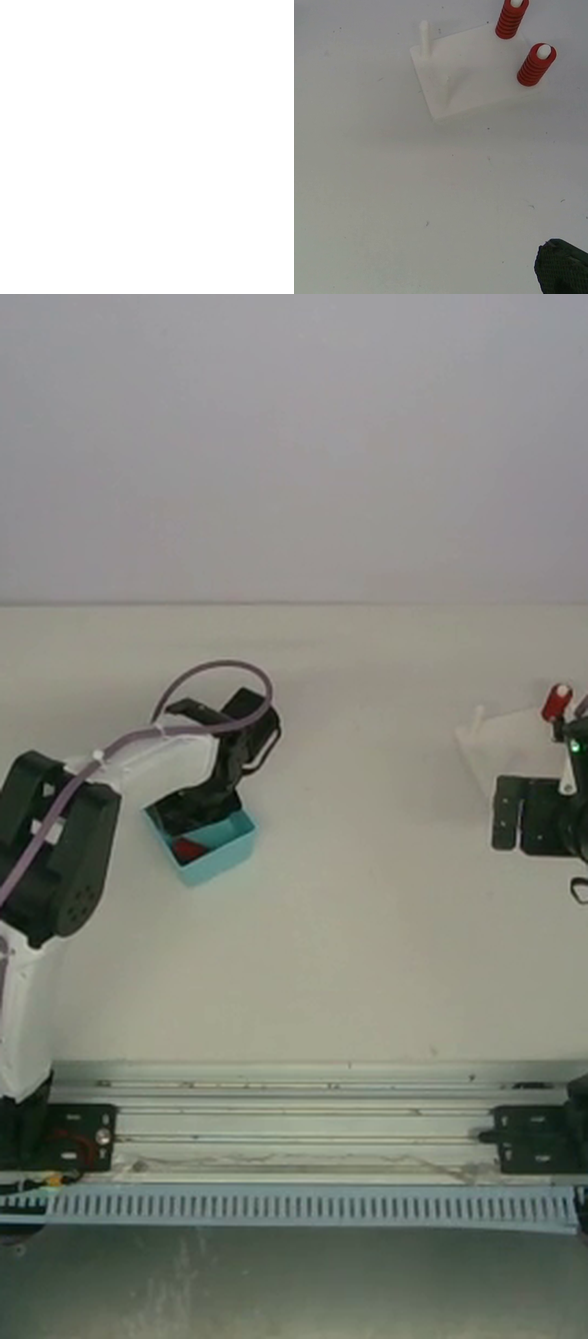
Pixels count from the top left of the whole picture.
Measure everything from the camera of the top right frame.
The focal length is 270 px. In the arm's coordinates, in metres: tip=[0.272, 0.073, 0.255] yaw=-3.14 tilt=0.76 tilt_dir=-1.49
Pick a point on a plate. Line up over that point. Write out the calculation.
Plate: at (475, 77)
Going straight down, the gripper lands at: (423, 246)
Error right in the picture ≈ 0.078 m
Error up in the picture ≈ 0.223 m
Picture right, in the arm's axes = (cos(yaw), sin(yaw)) = (cos(-3.14), sin(-3.14)) = (-1.000, -0.002)
Picture up, in the arm's axes = (-sin(yaw), cos(yaw)) = (0.002, -1.000)
Move = error right × picture right + error up × picture up = 0.078 × (-1.000, -0.002) + 0.223 × (0.002, -1.000) = (-0.078, -0.223) m
Goal = tip + move = (0.272, 0.073) + (-0.078, -0.223) = (0.194, -0.150) m
Distance to move = √((-0.078)² + (-0.223)²) = 0.236 m
Already lined up (within 0.02 m)? 0.236 ≥ 0.02, so no
